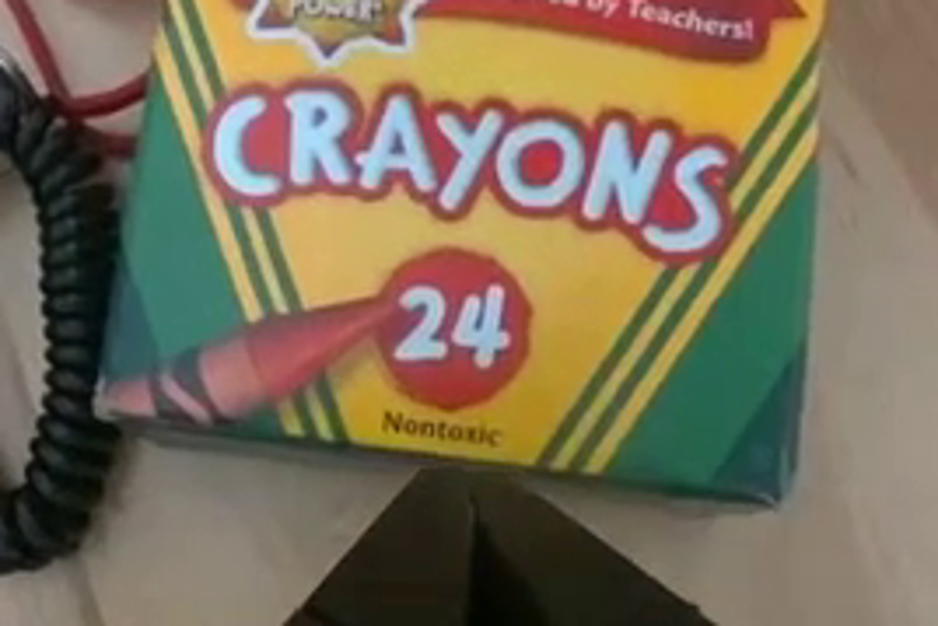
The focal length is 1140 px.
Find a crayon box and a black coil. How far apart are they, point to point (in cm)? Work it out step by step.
Crayon box: at (470, 218), depth ≈ 11.9 cm
Black coil: at (5, 526), depth ≈ 13.7 cm
Difference across the image ≈ 6.5 cm
Depth difference = 13.7 - 11.9 = 1.8 cm
Distance = √(difference across the image² + depth difference²) = √(6.5² + 1.8²) = 6.7 cm
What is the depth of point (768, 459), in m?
0.115
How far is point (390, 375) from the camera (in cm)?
11.7
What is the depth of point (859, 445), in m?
0.141
